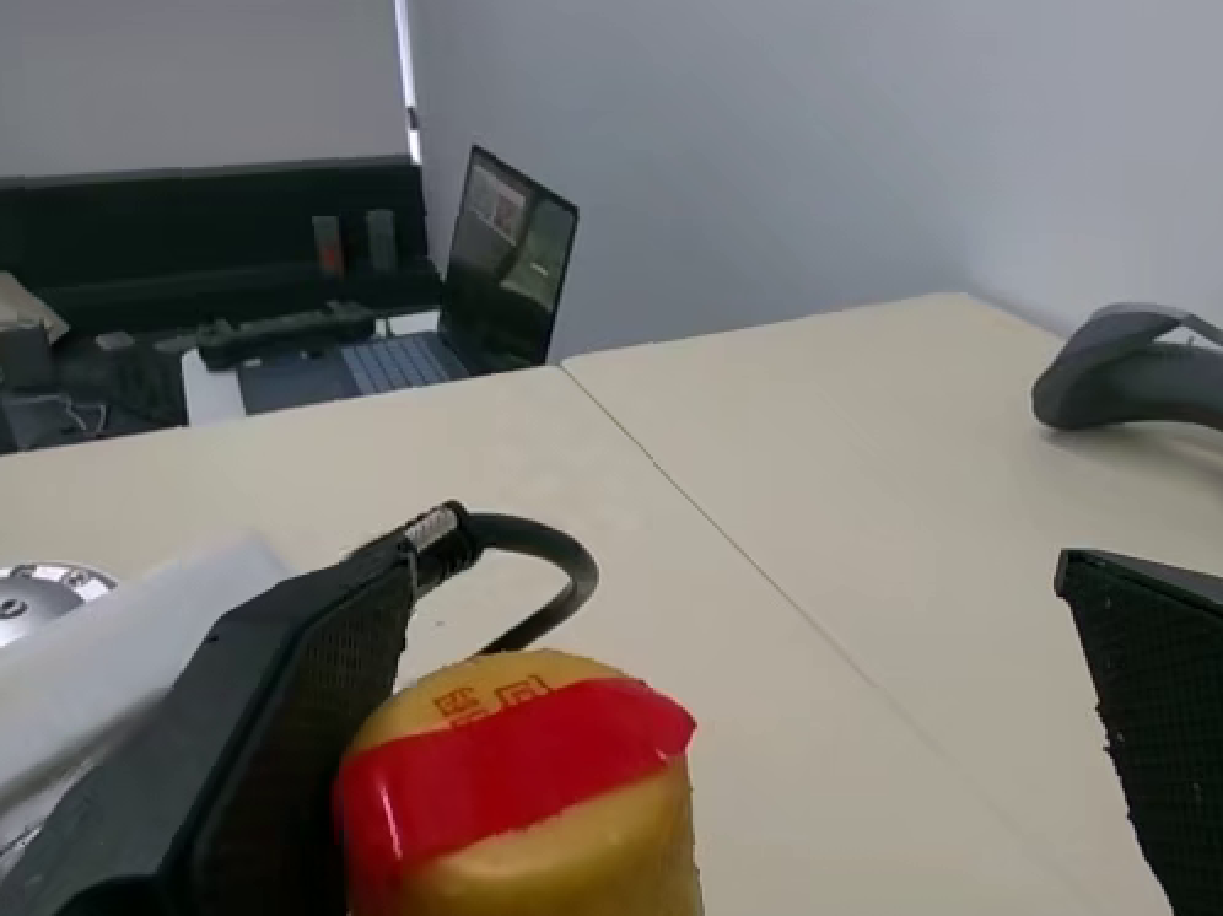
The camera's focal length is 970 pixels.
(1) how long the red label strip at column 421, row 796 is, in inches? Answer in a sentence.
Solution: At full length, the red label strip at column 421, row 796 measures close to 1.2 inches.
